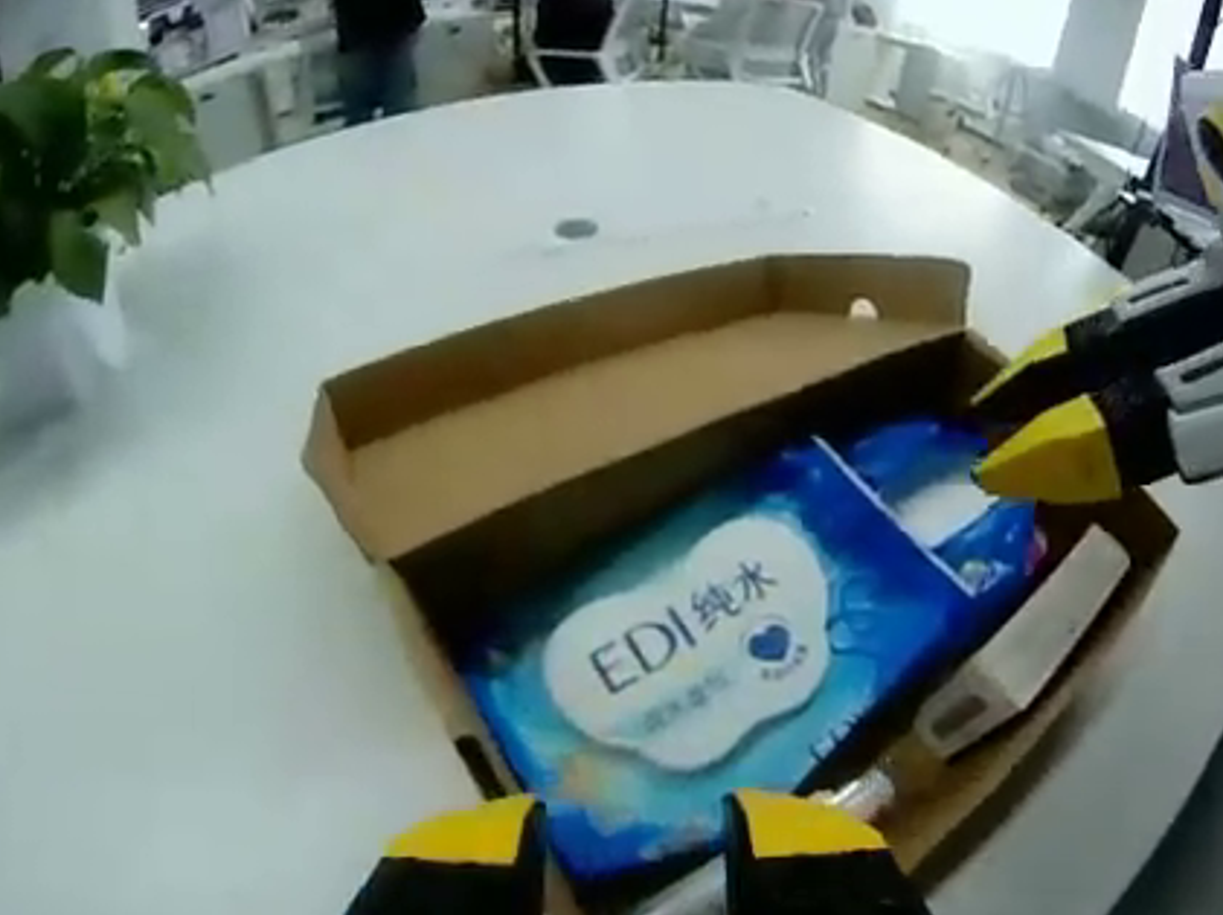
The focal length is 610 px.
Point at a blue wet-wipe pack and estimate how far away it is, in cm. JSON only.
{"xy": [695, 669], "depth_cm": 21.2}
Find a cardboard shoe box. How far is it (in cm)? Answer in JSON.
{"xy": [483, 457], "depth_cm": 23.7}
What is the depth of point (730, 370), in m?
0.28
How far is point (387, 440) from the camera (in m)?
0.29
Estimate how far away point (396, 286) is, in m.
0.43
